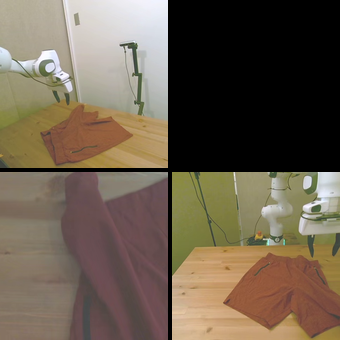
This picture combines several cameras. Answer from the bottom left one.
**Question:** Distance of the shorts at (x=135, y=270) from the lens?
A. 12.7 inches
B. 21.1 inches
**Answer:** A

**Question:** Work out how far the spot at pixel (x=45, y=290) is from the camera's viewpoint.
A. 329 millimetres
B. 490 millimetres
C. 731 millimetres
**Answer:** A

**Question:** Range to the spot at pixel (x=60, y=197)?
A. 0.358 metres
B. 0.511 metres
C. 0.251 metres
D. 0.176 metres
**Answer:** A

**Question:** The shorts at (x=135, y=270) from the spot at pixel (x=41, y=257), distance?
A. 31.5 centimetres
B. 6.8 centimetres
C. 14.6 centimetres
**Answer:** C

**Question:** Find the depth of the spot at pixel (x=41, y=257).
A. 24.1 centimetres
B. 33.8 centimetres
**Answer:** B

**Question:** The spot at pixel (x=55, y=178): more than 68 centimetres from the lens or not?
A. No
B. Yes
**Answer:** A

